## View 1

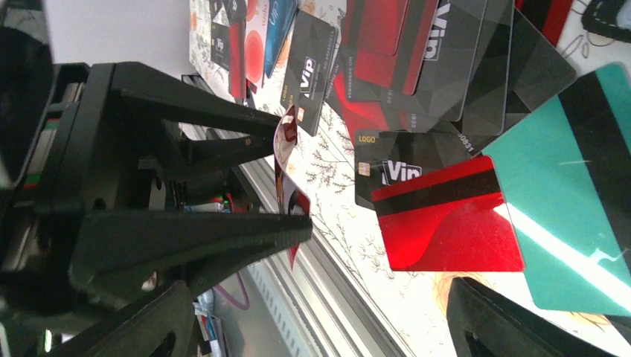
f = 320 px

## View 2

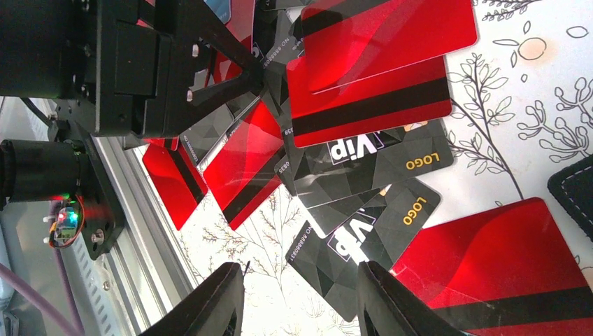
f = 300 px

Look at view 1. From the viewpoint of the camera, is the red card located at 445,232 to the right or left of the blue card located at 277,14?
right
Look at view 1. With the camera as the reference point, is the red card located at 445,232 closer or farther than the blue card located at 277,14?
closer
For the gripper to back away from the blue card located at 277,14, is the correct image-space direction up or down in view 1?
down
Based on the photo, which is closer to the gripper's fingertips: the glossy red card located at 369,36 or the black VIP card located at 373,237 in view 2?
the black VIP card
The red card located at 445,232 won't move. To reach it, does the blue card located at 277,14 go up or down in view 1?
down
